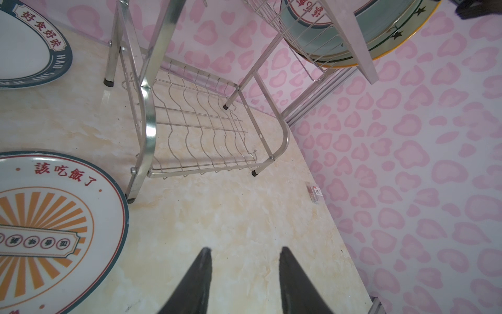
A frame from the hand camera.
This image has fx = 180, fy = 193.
Where would you grab the navy-lettered plate at 44,64, its right or left side, to pull it in toward the middle of the image? Right.
In a list sorted by decreasing x-coordinate, would an object exactly at the image centre come before or after the navy-lettered plate at 44,64? Before.
